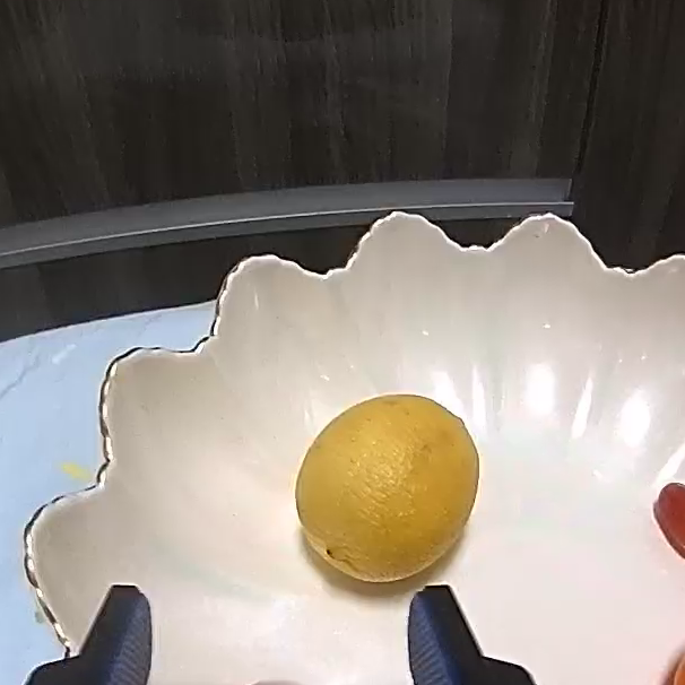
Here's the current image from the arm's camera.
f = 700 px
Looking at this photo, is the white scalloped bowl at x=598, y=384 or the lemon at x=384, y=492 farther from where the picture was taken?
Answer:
the white scalloped bowl
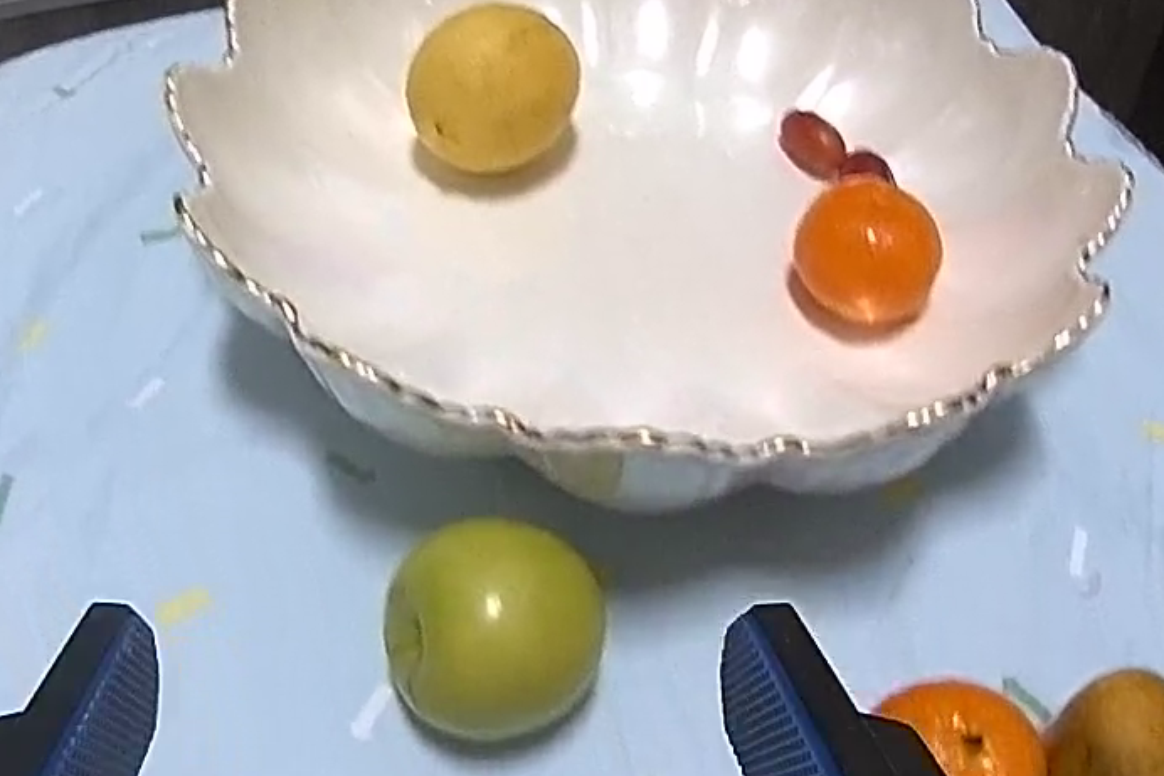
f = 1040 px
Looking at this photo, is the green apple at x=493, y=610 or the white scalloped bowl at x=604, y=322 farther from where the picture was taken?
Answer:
the white scalloped bowl
